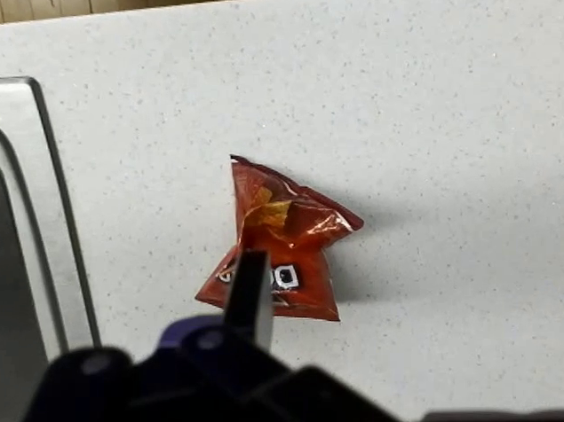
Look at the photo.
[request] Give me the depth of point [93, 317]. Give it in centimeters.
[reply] 60
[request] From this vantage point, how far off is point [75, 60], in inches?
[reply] 21
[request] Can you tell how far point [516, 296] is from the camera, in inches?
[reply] 24
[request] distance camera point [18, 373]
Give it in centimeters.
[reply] 74
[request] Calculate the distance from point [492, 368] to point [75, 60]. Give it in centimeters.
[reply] 47
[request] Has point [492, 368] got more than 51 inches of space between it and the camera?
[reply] No
